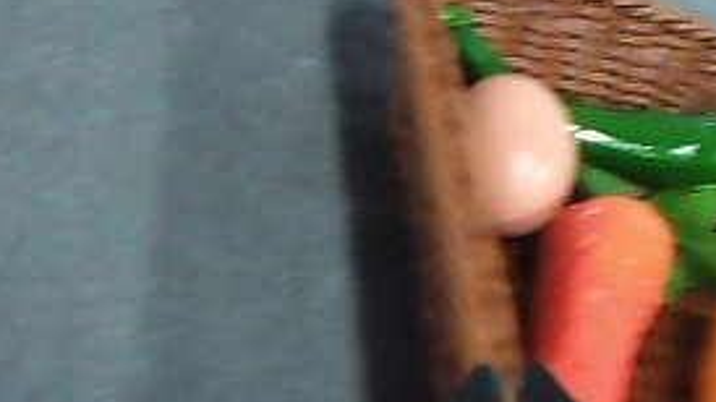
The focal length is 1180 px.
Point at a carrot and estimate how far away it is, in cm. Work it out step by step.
Position in the image: (610, 246)
Opposite edges: (536, 291), (649, 324)
Size in pixels = √((649 − 536)² + (324 − 291)²) = 118 px
Real size ≈ 3.5 cm
Depth = focal length × real size ÷ size in pixels = 1180 × 3.5 ÷ 118 = 35.0 cm
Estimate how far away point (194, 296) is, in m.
0.33
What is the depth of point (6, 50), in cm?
36.2
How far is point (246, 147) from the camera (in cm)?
38.7
